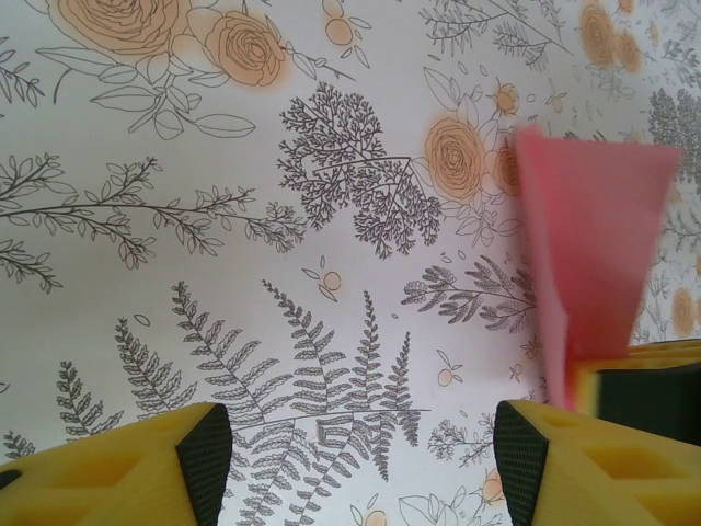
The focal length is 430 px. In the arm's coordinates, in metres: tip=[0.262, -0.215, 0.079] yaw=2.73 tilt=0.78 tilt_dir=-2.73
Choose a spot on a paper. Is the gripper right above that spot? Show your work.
Paper: pixel (592, 242)
Where the gripper would land: (255, 377)
Error right in the image: about 0.179 m
Error up in the image: about 0.056 m
Image right, in the arm's axes = (cos(yaw), sin(yaw)) = (cos(2.73), sin(2.73)) = (-0.916, 0.400)
Image up, in the arm's axes = (-sin(yaw), cos(yaw)) = (-0.400, -0.916)
Move = error right * image right + error up * image up = 0.179 * (-0.916, 0.400) + 0.056 * (-0.400, -0.916) = (-0.186, 0.020) m
Goal = tip + move = (0.262, -0.215) + (-0.186, 0.020) = (0.076, -0.195) m
Distance to move = sqrt((-0.186)^2 + 0.020^2) = 0.187 m
Lined up (within 0.02 m)? 0.187 >= 0.02, so no
